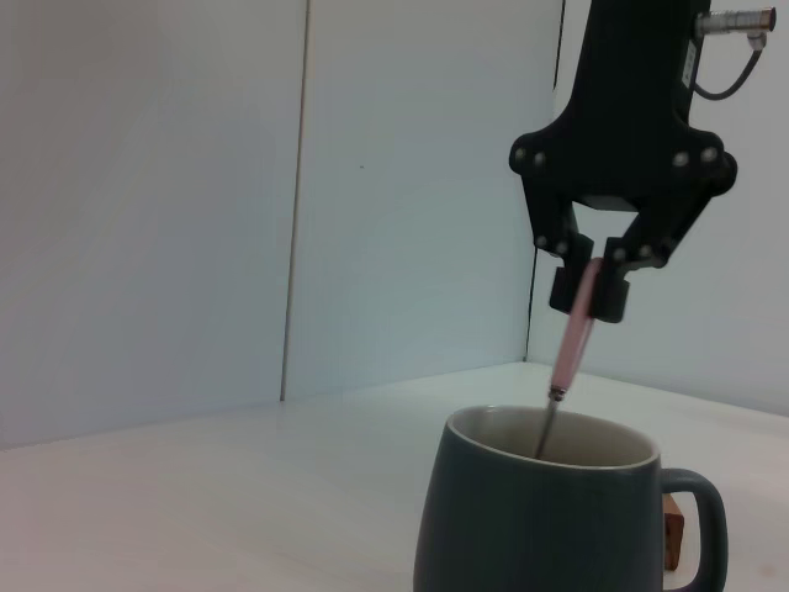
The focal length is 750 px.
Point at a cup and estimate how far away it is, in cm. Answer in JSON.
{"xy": [568, 521], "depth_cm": 24.3}
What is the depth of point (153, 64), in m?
0.496
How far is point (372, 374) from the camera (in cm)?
71.8
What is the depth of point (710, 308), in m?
0.795
